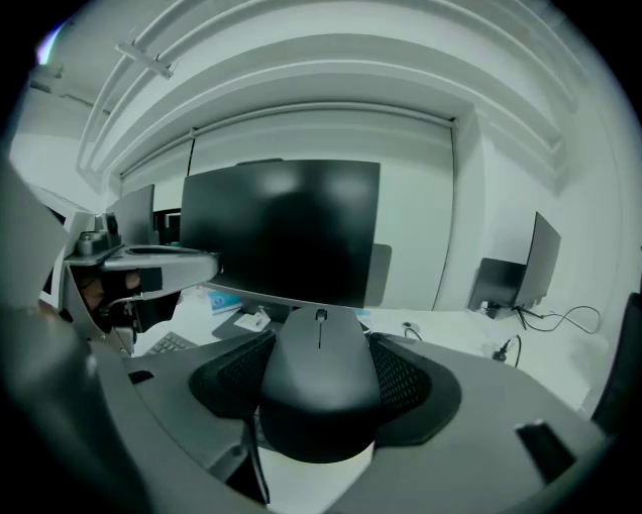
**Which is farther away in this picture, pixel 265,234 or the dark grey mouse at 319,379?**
Pixel 265,234

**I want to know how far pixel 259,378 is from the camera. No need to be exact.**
About 7 centimetres

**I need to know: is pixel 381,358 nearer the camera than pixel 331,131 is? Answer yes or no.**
Yes

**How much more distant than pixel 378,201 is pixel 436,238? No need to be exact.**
About 42 centimetres

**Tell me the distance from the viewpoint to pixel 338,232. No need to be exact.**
About 29 centimetres

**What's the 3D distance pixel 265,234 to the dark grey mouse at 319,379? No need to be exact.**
About 30 centimetres

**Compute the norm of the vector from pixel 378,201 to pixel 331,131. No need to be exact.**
About 68 centimetres

